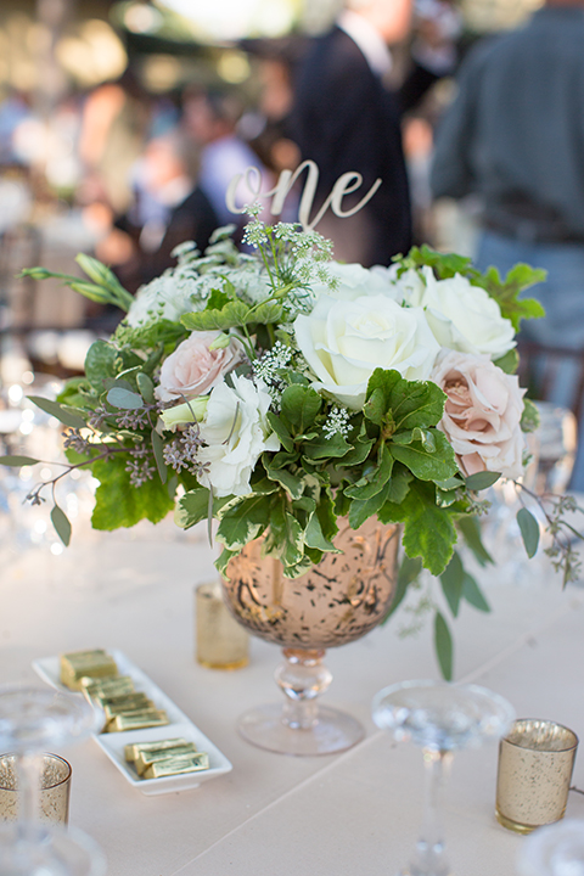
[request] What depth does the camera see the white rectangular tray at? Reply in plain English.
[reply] Estimated at 0.923 m.
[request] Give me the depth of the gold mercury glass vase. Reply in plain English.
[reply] 0.931 m or so.
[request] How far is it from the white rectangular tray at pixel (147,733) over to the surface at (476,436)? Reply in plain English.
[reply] Best guess: 0.298 m.
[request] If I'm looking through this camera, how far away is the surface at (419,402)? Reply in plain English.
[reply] Its depth is about 0.827 m.
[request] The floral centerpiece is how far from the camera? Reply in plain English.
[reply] Approximately 0.828 m.
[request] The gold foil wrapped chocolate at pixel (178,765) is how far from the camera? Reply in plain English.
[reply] It's 0.879 m away.
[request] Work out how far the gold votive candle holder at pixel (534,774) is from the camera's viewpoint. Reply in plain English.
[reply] Somewhere near 0.846 m.
